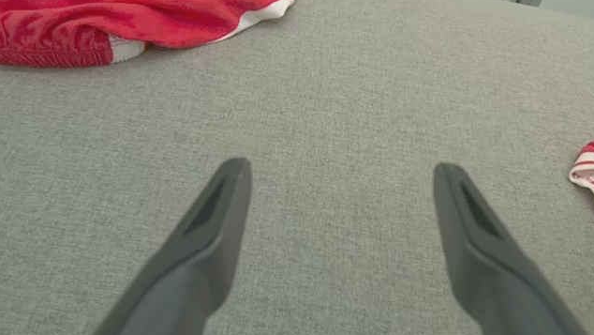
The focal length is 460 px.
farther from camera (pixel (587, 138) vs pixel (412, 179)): Pixel (587, 138)
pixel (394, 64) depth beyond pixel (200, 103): 5.3 cm
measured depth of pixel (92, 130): 25.9 cm
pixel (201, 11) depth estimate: 31.6 cm
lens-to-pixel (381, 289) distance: 21.4 cm
